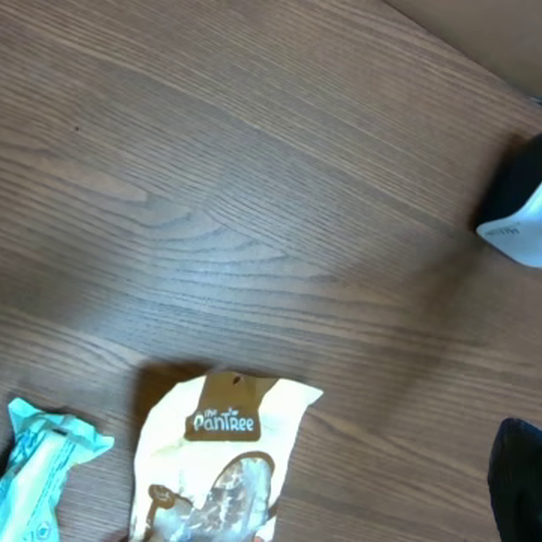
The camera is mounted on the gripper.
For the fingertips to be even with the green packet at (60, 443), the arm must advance 18.4 cm.
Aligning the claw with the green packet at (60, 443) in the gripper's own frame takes 11.6 cm left and 18.7 cm down.
